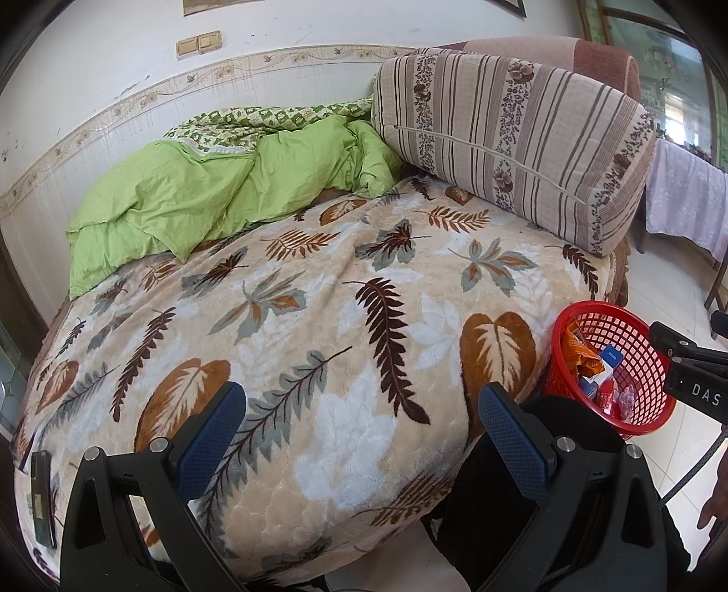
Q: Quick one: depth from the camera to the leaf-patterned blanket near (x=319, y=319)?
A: The camera is 14.0 inches from the leaf-patterned blanket near (x=319, y=319).
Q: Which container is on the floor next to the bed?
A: a red plastic basket
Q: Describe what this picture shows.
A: An open gripper with blue pads is in front of a bed with a leaf-patterned blanket, a green quilt and a striped bolster, with a red basket of packets on the floor beside it.
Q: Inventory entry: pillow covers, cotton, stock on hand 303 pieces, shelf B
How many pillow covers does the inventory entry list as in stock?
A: 303 pieces
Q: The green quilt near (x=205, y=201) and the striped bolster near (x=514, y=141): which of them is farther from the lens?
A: The green quilt is more distant.
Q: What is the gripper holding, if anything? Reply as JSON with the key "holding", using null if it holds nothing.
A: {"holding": null}
